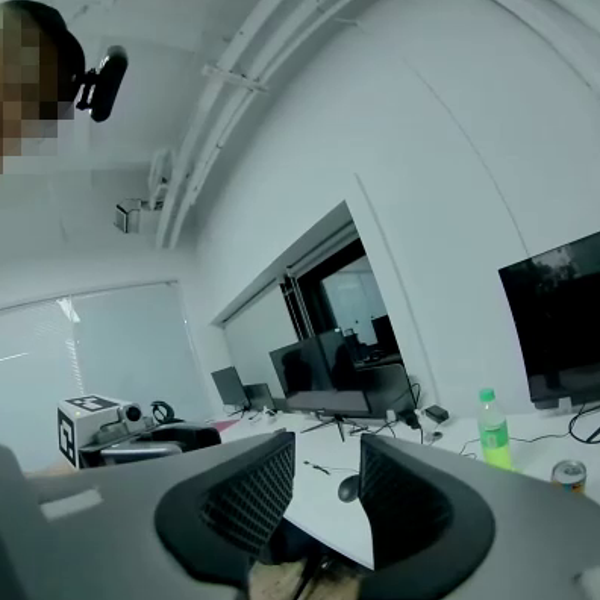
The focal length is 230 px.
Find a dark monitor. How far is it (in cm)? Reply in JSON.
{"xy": [226, 379], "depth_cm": 198.8}
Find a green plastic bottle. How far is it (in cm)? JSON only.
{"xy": [493, 425], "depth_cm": 37.4}
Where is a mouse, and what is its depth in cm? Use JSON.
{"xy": [350, 487], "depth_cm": 56.7}
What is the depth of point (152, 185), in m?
1.75
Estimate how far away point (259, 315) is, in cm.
199.5
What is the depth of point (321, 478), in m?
0.69
